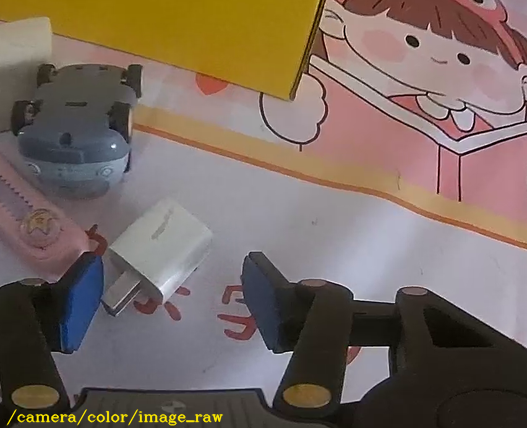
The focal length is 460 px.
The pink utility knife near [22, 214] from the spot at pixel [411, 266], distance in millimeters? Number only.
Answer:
164
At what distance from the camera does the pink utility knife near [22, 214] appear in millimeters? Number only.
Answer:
161
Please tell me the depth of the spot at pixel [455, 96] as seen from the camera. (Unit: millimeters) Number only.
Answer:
248
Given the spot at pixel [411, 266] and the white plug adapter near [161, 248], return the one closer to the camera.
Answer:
white plug adapter near [161, 248]
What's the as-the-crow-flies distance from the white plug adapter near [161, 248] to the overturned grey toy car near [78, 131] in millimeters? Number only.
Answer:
49
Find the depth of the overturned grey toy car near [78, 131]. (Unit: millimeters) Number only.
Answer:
142
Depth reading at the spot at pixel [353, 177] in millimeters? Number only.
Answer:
212
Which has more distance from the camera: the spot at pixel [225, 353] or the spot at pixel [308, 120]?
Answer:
spot at pixel [308, 120]
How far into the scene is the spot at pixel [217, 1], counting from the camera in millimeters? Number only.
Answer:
177
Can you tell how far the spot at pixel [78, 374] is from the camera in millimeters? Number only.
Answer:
154
